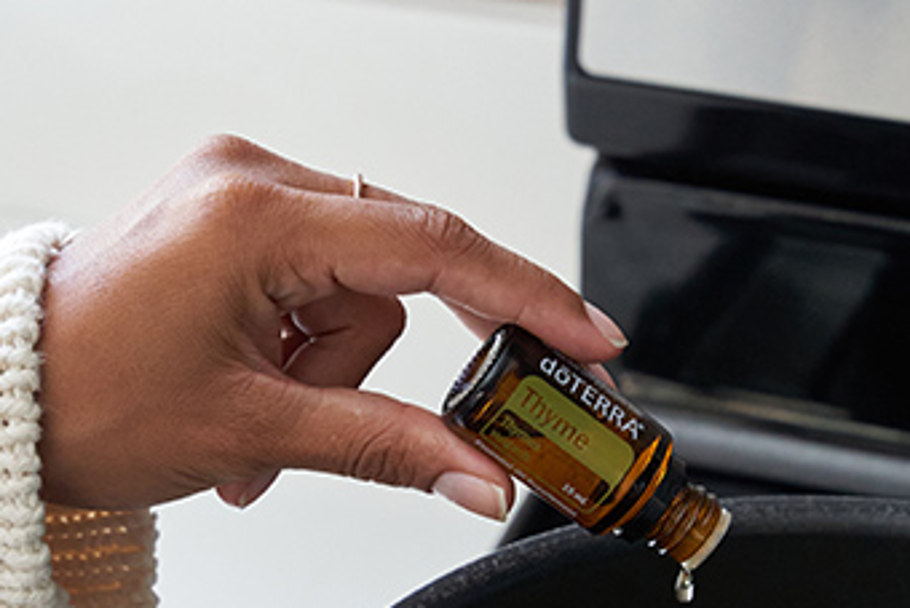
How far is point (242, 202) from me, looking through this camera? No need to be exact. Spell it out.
five hundred eighty-eight millimetres
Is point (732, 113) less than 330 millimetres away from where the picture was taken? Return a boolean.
false
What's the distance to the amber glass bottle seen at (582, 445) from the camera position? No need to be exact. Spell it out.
five hundred ninety-three millimetres
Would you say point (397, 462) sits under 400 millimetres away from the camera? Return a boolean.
false
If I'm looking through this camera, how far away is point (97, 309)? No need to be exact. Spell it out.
five hundred ninety-one millimetres
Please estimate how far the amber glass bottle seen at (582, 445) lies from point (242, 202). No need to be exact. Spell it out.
eighty-eight millimetres
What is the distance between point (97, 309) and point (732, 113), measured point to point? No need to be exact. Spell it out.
two hundred sixty-one millimetres
